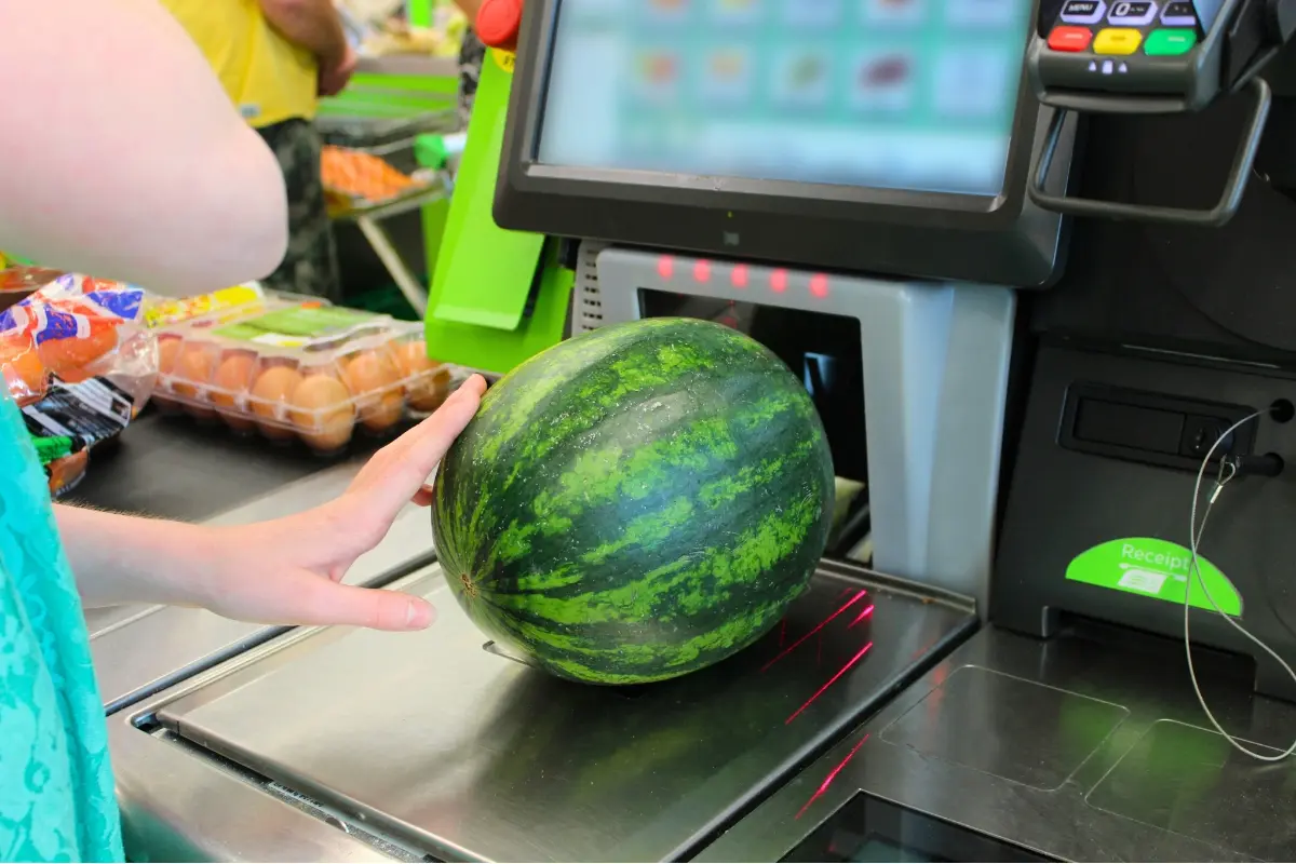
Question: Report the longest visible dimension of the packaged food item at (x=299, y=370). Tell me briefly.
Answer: Estimated 0.24 m.

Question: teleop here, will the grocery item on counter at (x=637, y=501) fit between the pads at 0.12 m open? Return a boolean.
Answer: false

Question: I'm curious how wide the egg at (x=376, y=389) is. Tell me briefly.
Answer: Something like 0.04 m.

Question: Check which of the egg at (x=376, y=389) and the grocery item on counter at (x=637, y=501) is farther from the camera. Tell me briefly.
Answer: The egg sits farther back.

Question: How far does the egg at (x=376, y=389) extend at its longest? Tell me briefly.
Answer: Looks like 0.07 m.

